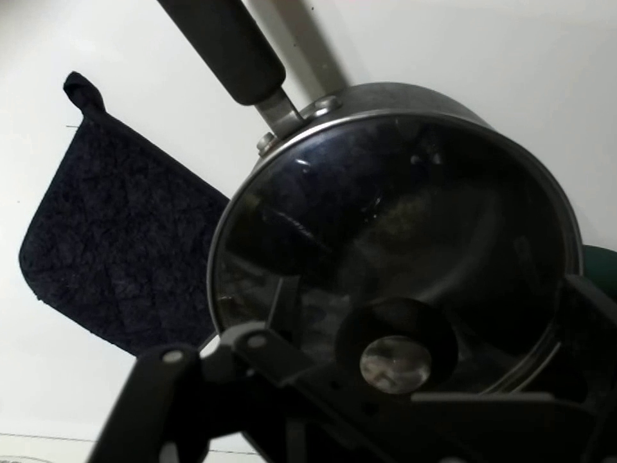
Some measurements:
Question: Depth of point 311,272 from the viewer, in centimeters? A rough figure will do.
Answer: The camera is 24 cm from point 311,272.

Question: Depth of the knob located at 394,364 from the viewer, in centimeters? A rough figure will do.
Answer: The camera is 20 cm from the knob located at 394,364.

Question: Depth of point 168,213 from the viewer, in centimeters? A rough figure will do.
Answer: The camera is 35 cm from point 168,213.

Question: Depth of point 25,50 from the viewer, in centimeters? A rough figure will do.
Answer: The camera is 32 cm from point 25,50.

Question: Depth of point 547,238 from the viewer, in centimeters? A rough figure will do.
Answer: The camera is 23 cm from point 547,238.

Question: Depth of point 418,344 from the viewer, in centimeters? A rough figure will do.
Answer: The camera is 19 cm from point 418,344.

